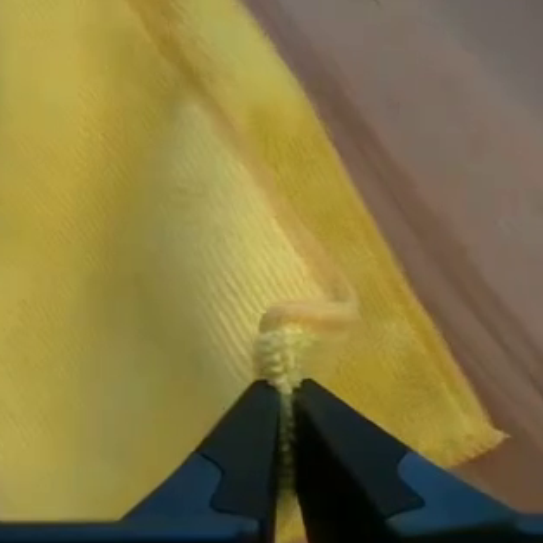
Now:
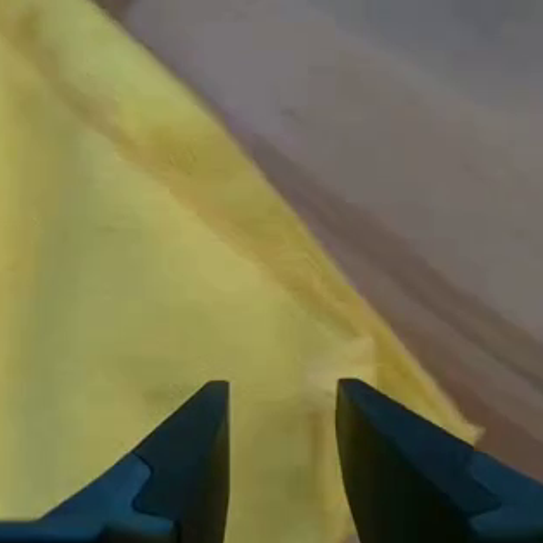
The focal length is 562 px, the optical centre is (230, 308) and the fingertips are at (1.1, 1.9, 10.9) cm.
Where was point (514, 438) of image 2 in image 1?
[523, 443]
